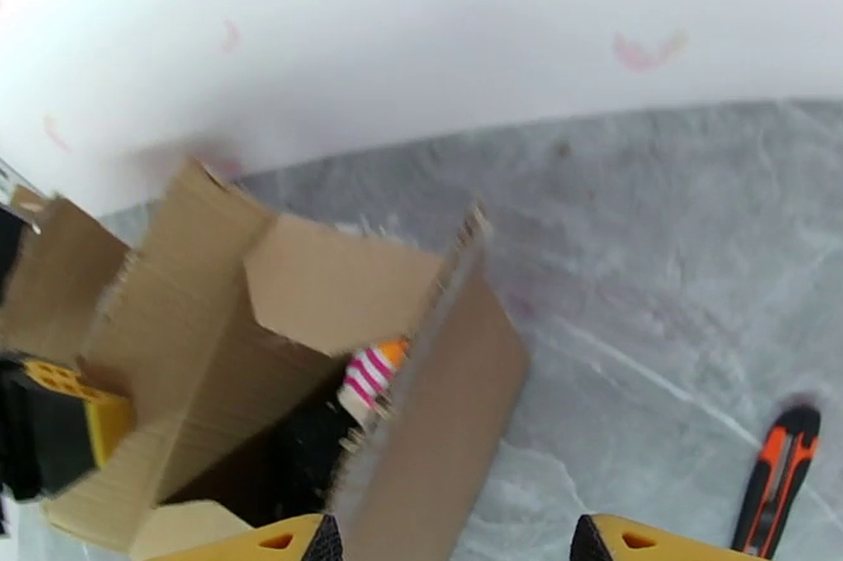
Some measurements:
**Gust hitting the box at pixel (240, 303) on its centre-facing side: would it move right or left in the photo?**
left

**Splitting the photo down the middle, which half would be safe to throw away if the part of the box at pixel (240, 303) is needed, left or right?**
right

